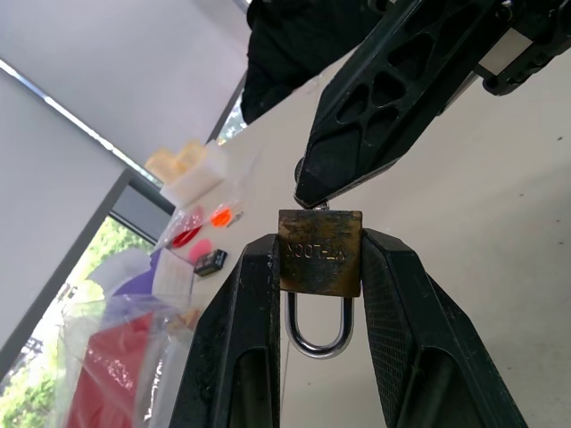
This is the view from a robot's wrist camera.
* **the brass padlock located at (319, 254) camera range (cm):** 9.7
* **the spot at pixel (394, 120) depth (cm):** 9.3
* **the key located at (300, 168) or the spot at pixel (175, 244) nearer camera:** key located at (300, 168)
